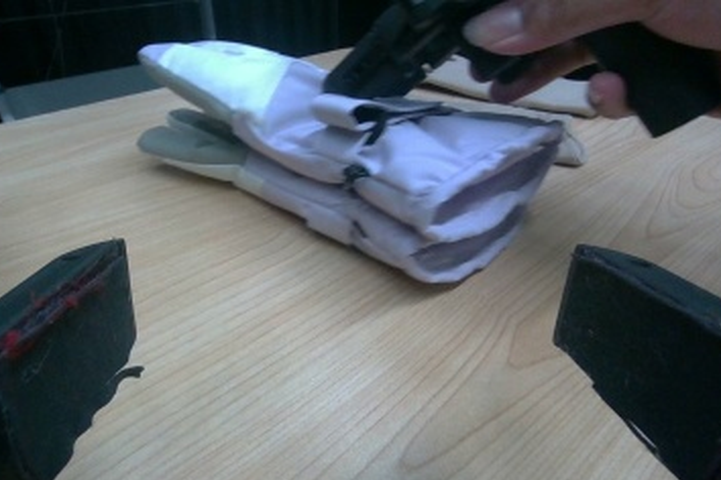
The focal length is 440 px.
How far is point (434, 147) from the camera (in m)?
0.20
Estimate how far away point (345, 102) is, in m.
0.20
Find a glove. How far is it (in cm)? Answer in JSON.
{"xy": [445, 167], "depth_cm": 18.5}
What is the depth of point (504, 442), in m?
0.14
